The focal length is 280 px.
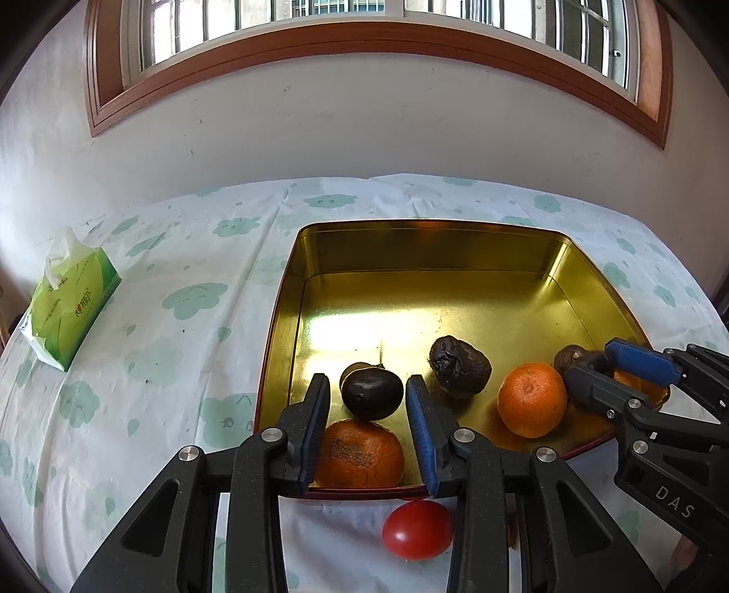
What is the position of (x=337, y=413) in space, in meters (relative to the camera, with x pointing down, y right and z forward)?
(0.059, -0.016, 0.151)

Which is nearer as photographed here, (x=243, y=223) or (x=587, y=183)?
(x=243, y=223)

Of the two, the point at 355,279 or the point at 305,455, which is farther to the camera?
the point at 355,279

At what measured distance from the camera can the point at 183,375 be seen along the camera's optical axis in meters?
0.16

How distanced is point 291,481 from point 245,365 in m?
0.12

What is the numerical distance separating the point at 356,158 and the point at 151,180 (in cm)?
50.6

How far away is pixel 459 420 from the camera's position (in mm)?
145

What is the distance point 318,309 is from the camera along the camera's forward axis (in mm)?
206

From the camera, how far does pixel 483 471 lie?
0.198ft

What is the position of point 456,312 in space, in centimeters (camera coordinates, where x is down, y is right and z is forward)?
(0.3, 6.8, 20.4)

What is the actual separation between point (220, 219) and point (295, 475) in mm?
352

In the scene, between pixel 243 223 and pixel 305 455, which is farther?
pixel 243 223

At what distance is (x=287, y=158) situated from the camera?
1.598 ft

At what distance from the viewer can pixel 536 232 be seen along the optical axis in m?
0.20

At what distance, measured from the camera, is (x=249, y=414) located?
0.15 meters

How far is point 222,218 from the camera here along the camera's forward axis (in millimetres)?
323

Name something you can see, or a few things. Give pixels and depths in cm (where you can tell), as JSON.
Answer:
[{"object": "green tissue box", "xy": [69, 297]}, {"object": "red tomato", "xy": [417, 529], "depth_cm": 8.5}, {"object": "cloud-print tablecloth", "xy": [182, 319], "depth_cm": 19.9}, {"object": "spotted orange", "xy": [360, 454], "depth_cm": 10.5}, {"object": "bright orange", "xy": [531, 399], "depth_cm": 11.9}, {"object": "smooth dark fruit", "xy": [372, 395], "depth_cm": 11.3}]

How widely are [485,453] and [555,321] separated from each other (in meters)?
0.18
